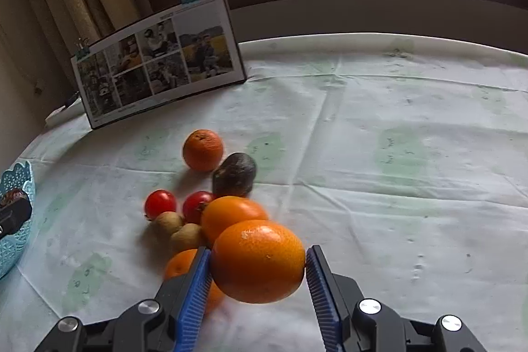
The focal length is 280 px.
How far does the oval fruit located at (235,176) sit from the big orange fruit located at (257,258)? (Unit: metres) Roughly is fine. 0.10 meters
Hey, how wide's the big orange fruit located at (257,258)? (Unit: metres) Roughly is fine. 0.04 meters
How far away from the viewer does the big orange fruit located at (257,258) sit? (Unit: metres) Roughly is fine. 0.10 meters
